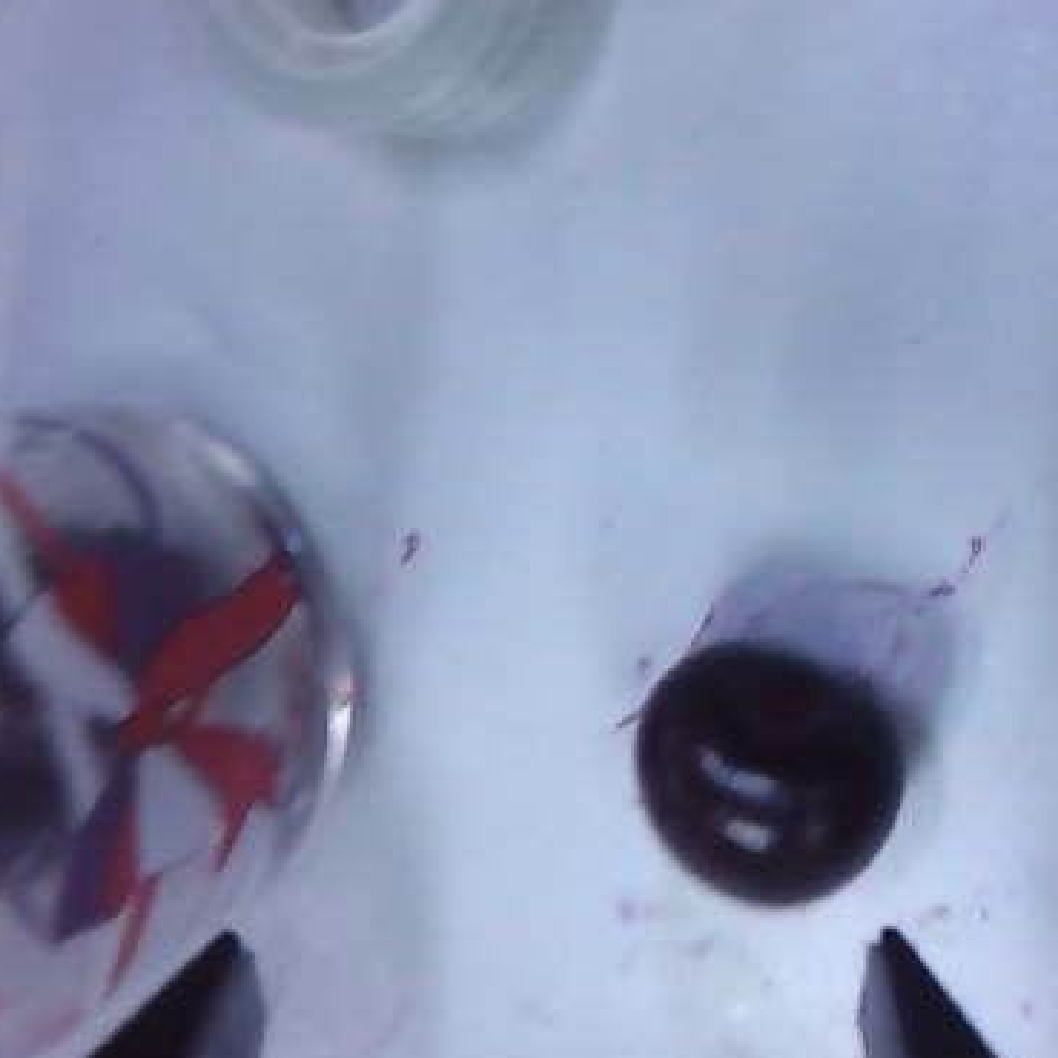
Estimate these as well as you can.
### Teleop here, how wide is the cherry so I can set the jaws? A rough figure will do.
0.03 meters.

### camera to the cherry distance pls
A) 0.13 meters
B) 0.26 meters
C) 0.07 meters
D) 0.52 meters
A

